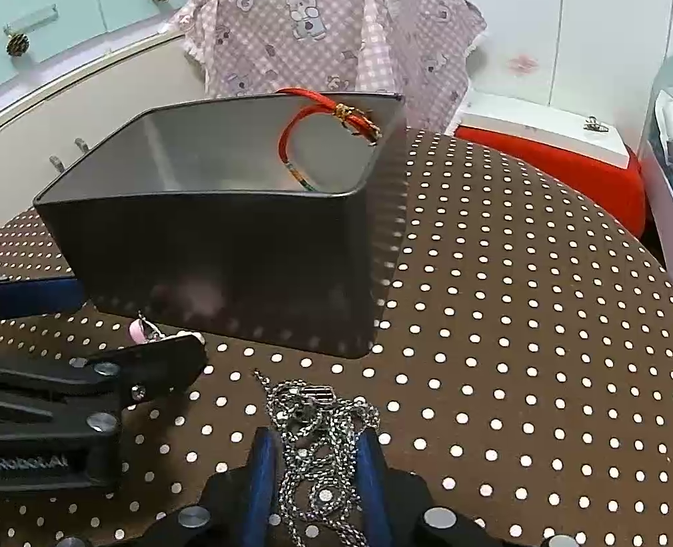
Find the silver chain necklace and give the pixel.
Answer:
[321, 438]

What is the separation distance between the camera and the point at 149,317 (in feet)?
0.560

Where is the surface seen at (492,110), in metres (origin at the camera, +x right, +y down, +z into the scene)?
(0.511, -0.551, 1.218)

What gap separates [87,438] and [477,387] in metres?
0.122

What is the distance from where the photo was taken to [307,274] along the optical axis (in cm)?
12.6

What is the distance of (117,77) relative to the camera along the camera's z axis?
29.14 inches

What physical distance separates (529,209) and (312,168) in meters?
0.121

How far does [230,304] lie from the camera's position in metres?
0.147

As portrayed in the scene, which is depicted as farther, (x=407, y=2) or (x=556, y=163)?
(x=556, y=163)

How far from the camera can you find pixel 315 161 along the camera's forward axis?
0.647 feet

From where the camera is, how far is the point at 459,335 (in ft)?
0.501

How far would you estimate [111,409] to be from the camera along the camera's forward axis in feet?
0.293

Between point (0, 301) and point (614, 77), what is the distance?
1641 millimetres

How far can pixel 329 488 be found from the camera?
11.2 cm

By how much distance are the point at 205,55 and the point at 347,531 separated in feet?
3.517

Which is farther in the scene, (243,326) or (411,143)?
(411,143)

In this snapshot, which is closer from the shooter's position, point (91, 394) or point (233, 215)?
point (91, 394)

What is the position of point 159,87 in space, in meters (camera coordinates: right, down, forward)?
(-0.407, -0.461, 0.852)
